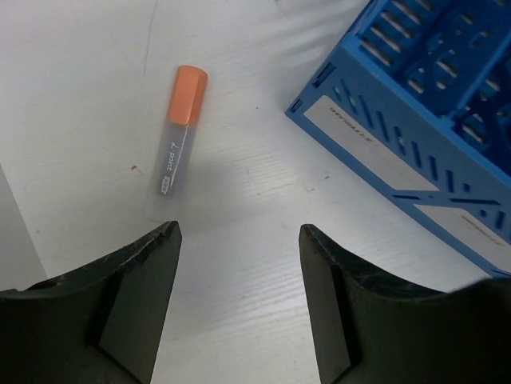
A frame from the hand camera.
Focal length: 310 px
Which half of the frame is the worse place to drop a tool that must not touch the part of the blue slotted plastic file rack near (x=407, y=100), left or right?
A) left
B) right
B) right
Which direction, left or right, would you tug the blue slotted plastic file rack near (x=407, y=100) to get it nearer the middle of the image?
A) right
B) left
B) left
